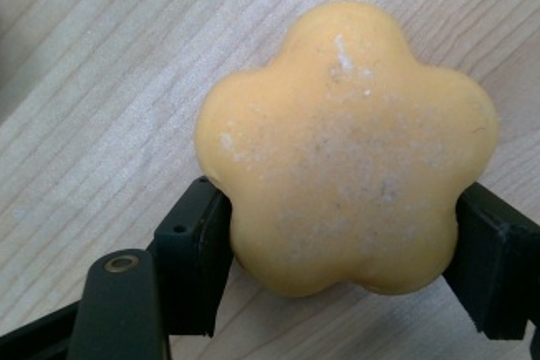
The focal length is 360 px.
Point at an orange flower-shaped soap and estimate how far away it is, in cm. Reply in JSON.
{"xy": [347, 133], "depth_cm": 6.9}
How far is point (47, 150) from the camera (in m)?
0.104
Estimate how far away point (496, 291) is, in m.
0.070
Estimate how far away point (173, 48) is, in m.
0.097
